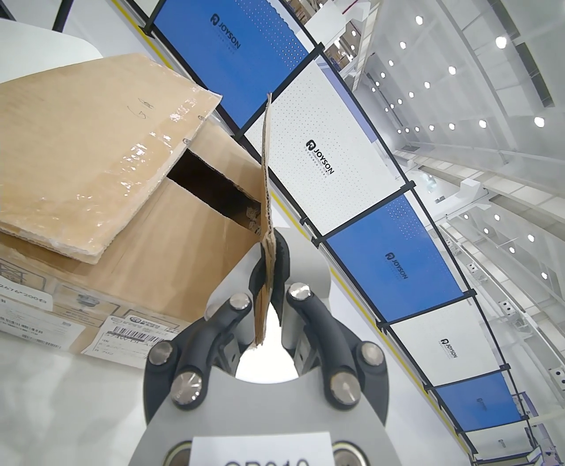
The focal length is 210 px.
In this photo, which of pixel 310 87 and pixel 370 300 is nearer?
pixel 310 87

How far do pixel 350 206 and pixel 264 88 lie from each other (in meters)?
1.503

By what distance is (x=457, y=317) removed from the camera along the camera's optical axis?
2.478 metres

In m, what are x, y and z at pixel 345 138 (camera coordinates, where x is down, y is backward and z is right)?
(-0.922, -2.096, 0.705)

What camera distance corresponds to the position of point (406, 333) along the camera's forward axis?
2.760m

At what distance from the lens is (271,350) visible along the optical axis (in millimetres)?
387

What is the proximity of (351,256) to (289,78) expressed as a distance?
201.7cm

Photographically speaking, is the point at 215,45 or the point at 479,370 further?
the point at 479,370

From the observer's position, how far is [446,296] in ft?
8.001

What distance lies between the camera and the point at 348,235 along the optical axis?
98.03 inches

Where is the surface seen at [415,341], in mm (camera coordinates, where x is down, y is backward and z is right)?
(1458, -2763, 1879)

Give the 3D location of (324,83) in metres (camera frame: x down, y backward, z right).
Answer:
(-1.375, -1.923, 0.462)

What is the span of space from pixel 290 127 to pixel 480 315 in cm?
309.8

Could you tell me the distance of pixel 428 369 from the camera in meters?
2.862

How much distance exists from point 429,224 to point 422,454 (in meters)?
2.347

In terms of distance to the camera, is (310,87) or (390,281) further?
(390,281)

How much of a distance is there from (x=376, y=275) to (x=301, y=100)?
6.991ft

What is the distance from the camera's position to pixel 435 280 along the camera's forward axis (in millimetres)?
2401

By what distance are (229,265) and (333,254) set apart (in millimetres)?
2581

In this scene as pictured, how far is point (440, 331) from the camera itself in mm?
2613

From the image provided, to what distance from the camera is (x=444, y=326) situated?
8.433ft
